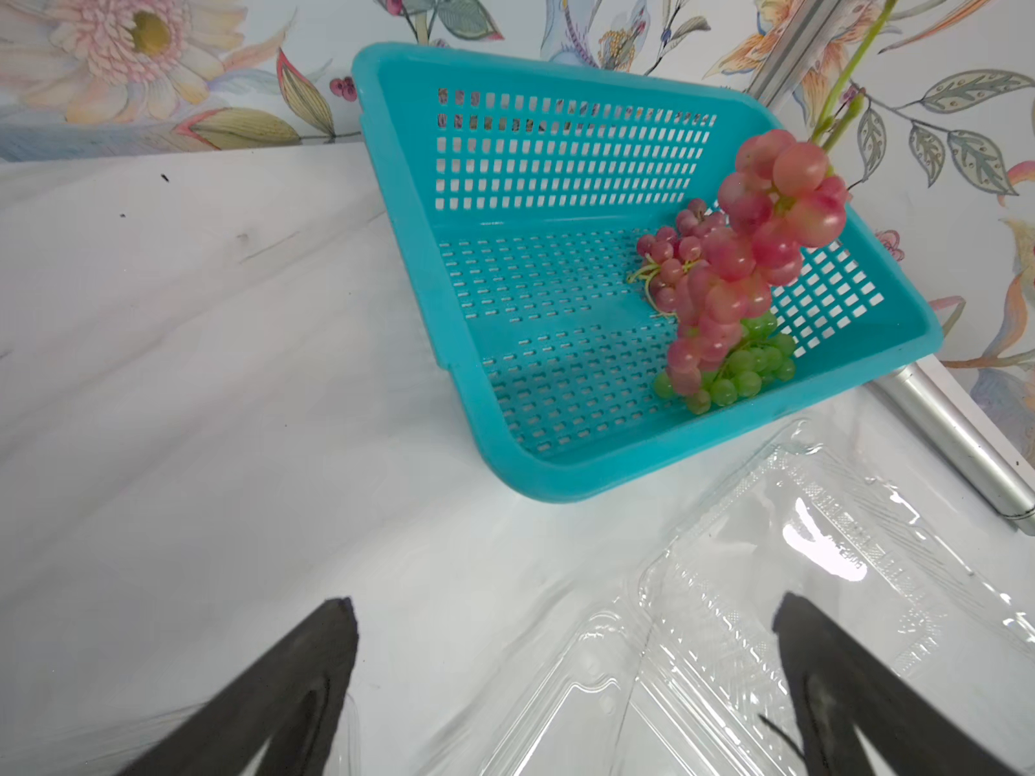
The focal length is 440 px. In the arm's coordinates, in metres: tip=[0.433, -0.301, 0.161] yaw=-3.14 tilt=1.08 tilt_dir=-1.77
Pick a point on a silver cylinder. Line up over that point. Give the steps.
Silver cylinder: pixel (908, 386)
Going straight down, the gripper lands at: (467, 655)
Error right in the picture ≈ 0.371 m
Error up in the picture ≈ 0.199 m
Picture right, in the arm's axes = (cos(yaw), sin(yaw)) = (cos(-3.14), sin(-3.14)) = (-1.000, -0.002)
Picture up, in the arm's axes = (-sin(yaw), cos(yaw)) = (0.002, -1.000)
Move = error right * picture right + error up * picture up = 0.371 * (-1.000, -0.002) + 0.199 * (0.002, -1.000) = (-0.371, -0.200) m
Goal = tip + move = (0.433, -0.301) + (-0.371, -0.200) = (0.062, -0.501) m
Length of the move = sqrt((-0.371)^2 + (-0.200)^2) = 0.421 m
Lined up before moving (within 0.02 m)? 0.421 >= 0.02, so no
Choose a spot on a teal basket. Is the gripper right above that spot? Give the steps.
Teal basket: pixel (533, 163)
Going straight down, the gripper lands at: (467, 655)
Error right in the picture ≈ 0.005 m
Error up in the picture ≈ 0.299 m
Picture right, in the arm's axes = (cos(yaw), sin(yaw)) = (cos(-3.14), sin(-3.14)) = (-1.000, -0.002)
Picture up, in the arm's axes = (-sin(yaw), cos(yaw)) = (0.002, -1.000)
Move = error right * picture right + error up * picture up = 0.005 * (-1.000, -0.002) + 0.299 * (0.002, -1.000) = (-0.004, -0.299) m
Goal = tip + move = (0.433, -0.301) + (-0.004, -0.299) = (0.429, -0.600) m
Length of the move = sqrt((-0.004)^2 + (-0.299)^2) = 0.299 m
Lined up (within 0.02 m)? 0.299 >= 0.02, so no
